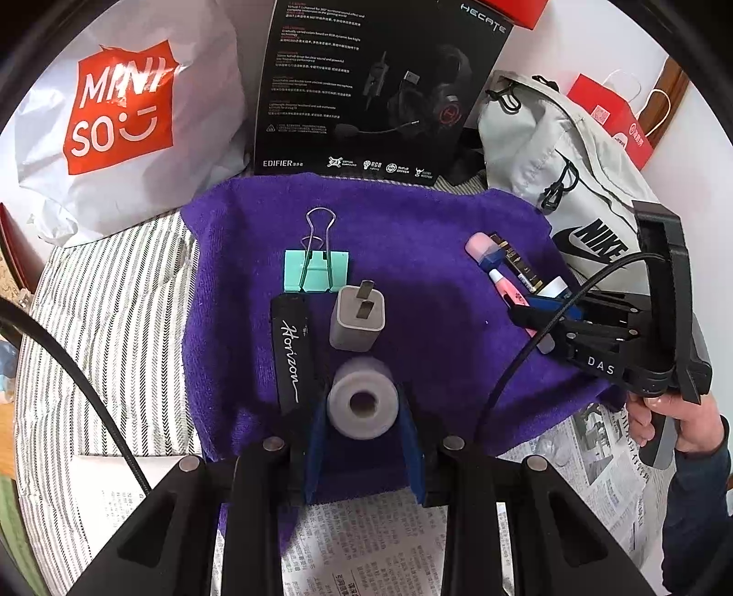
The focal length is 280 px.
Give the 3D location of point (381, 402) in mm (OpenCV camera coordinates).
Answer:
(8, 33, 108)

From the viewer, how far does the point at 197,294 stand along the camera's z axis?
0.422 feet

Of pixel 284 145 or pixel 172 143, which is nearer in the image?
pixel 172 143

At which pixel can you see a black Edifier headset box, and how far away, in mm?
[376, 87], 186 mm

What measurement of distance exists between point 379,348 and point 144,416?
0.15 m

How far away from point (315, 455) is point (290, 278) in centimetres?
11.9

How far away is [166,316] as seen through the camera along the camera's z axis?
152mm

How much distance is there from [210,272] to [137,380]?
8.2cm

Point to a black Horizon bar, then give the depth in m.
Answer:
[290, 349], 0.147 m

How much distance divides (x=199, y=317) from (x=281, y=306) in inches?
1.95

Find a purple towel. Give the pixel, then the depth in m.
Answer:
(412,275), 0.213 m

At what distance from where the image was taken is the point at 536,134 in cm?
21.5

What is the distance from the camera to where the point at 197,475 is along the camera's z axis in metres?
0.06

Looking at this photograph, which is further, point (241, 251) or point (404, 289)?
point (404, 289)

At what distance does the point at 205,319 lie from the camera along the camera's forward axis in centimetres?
12.4

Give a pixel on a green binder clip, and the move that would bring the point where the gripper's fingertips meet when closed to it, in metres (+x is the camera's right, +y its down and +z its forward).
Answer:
(316, 271), offset (-0.029, -0.065, 0.046)

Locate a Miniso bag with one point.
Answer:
(124, 114)

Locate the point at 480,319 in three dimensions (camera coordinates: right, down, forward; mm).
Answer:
(93, 1, 208)

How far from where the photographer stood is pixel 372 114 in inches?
8.33

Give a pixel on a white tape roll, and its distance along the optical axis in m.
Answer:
[361, 398], 0.116 m

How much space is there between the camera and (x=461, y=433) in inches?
6.15

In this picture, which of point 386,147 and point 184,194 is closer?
point 184,194

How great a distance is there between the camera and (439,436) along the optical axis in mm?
82
